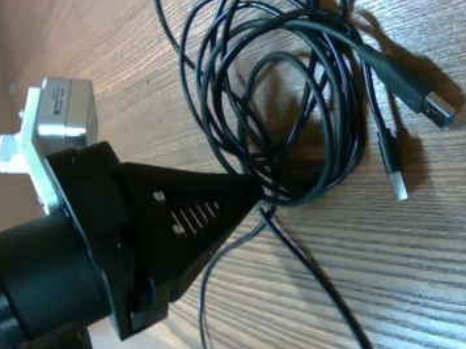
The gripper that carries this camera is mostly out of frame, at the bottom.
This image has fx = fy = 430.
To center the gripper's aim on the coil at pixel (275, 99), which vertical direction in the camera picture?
Up.
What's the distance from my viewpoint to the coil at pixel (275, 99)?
24.9 cm.
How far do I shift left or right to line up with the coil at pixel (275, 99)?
Left: 1.4 cm.
